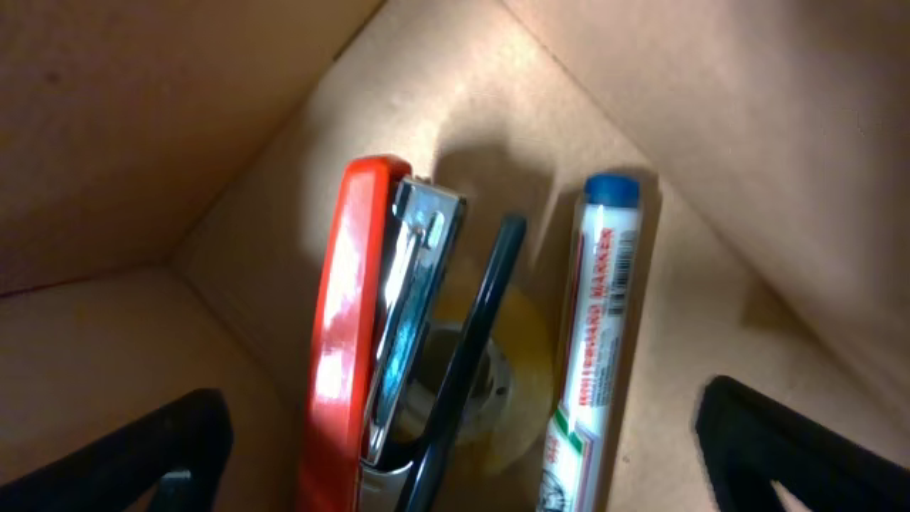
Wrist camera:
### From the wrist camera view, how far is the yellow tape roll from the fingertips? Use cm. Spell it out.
Four centimetres.

